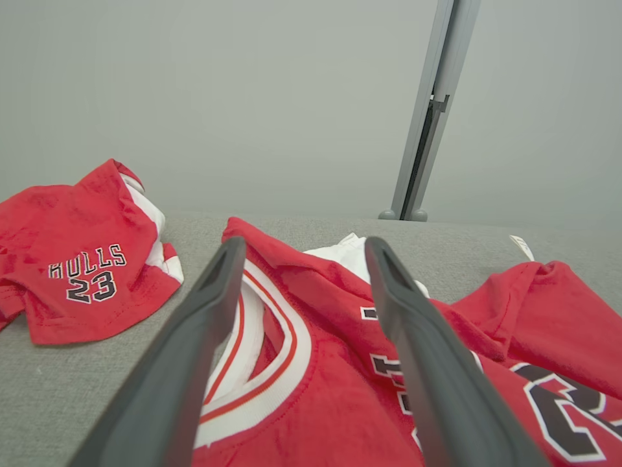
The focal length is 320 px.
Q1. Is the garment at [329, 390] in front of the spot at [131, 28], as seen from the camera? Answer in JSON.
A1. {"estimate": true}

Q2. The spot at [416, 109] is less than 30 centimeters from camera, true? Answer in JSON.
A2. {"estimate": false}

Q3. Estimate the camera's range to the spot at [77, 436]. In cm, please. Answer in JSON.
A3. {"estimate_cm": 15.8}

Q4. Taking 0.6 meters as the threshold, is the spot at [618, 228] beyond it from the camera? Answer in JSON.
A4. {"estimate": true}

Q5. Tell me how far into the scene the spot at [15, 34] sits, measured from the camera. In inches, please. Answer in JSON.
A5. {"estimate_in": 21.4}

